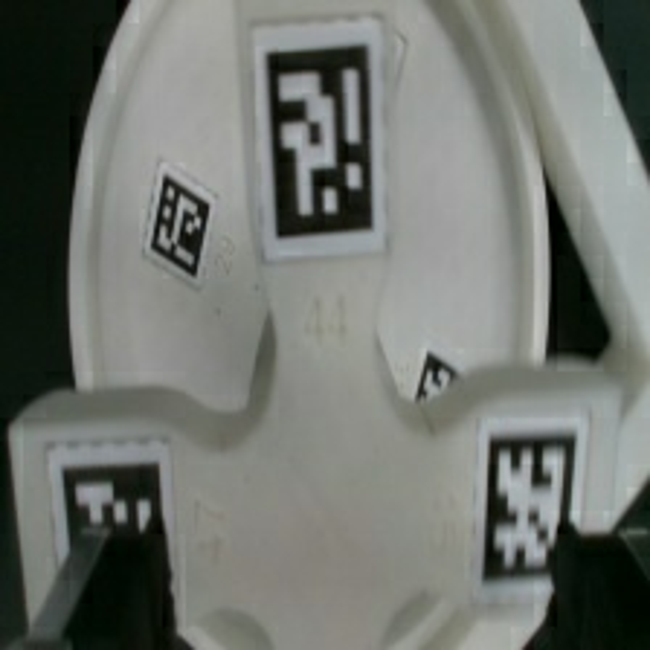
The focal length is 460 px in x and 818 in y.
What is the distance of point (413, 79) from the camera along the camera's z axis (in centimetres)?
19.4

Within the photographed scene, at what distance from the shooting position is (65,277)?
20.4 centimetres

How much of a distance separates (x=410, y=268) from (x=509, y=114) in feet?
0.176

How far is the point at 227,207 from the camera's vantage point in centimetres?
19.6

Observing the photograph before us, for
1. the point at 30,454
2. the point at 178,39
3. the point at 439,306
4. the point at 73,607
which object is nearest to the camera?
the point at 73,607

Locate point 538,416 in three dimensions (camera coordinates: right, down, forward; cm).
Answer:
(4.6, 1.2, 10.1)

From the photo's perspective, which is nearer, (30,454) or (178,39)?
(30,454)

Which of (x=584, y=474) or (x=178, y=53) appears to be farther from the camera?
(x=178, y=53)

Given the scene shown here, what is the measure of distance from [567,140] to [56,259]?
21.4 cm

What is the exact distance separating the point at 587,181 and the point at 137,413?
0.168 metres

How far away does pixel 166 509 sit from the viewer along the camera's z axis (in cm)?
9.7

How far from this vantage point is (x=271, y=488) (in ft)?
0.321

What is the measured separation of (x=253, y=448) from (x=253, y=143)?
0.035 m

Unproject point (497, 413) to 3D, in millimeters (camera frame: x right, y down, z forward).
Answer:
(37, 12, 101)

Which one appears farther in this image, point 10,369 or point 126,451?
point 10,369

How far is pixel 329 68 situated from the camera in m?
0.087

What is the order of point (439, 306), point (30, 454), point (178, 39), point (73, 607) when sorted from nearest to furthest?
1. point (73, 607)
2. point (30, 454)
3. point (178, 39)
4. point (439, 306)

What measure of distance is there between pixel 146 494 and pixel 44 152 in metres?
0.143

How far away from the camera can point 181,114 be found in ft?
0.624

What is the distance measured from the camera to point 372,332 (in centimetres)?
9.5

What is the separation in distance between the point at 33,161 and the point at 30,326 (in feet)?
0.137

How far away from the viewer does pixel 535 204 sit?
0.193m

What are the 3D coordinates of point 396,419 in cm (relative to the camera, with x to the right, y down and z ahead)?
(1.4, 1.2, 9.9)
